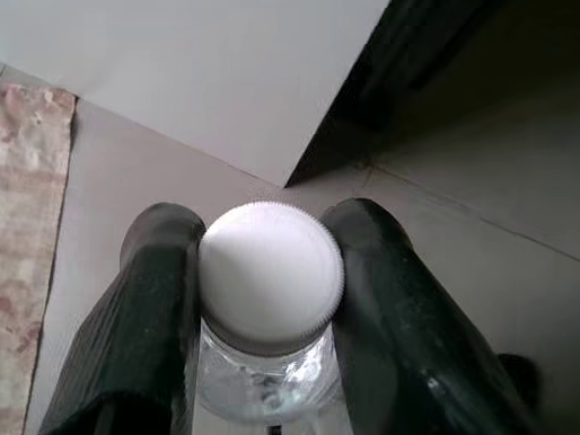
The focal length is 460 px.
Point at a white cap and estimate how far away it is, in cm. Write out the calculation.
Position in the image: (269, 262)
Endpoints: (270, 203), (270, 355)
Size in the image = 355 - 203 = 152 px
Actual size ≈ 2.8 cm
Distance from the camera = focal length * actual size / size in the image = 460 * 2.8 / 152 = 8.5 cm
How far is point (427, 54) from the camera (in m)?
0.47
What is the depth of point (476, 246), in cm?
65.7
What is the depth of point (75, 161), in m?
0.69
